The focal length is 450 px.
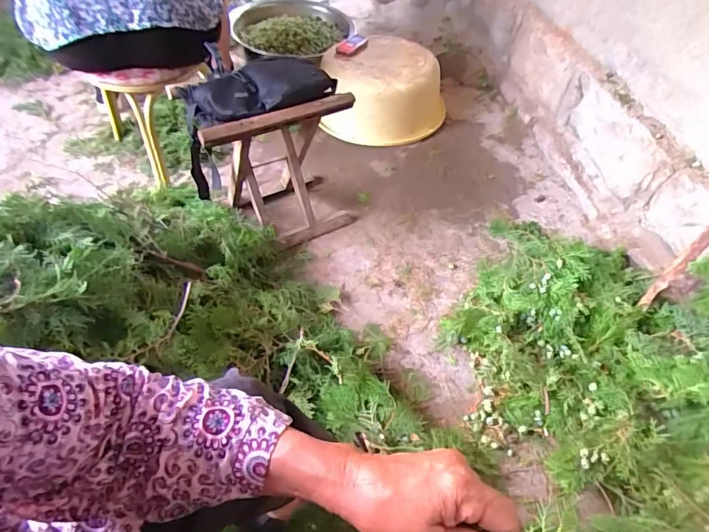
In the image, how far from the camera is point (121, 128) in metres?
1.249

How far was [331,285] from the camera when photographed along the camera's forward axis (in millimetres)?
1002

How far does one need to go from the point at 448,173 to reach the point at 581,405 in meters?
0.718

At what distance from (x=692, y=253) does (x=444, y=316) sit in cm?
46.0

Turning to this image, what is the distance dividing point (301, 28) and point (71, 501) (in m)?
1.493

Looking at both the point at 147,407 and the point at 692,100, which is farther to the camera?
the point at 692,100

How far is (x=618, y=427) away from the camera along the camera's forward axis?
29.04 inches

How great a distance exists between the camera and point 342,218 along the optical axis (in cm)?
111.5

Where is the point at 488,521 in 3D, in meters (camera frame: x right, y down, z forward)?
(0.082, 0.157, 0.275)

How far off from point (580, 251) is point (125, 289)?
0.838 metres

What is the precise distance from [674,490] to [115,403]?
2.579 feet

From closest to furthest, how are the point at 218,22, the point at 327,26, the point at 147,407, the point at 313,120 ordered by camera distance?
the point at 147,407 < the point at 313,120 < the point at 218,22 < the point at 327,26

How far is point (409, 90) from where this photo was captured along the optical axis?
4.260 ft

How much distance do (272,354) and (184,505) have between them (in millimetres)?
441

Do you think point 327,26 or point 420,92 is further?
point 327,26

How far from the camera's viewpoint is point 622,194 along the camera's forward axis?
108.0 cm

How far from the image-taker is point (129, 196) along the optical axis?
1.053 meters

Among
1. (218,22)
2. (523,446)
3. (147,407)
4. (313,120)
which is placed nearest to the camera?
(147,407)

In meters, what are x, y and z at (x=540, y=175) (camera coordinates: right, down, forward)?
(0.534, -0.260, 1.287)

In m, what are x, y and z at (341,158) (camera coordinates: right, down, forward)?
(-0.037, -0.310, 1.289)

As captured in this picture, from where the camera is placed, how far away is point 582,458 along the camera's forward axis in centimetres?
70.8

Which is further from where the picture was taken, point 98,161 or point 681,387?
point 98,161

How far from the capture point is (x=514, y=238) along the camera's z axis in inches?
42.79
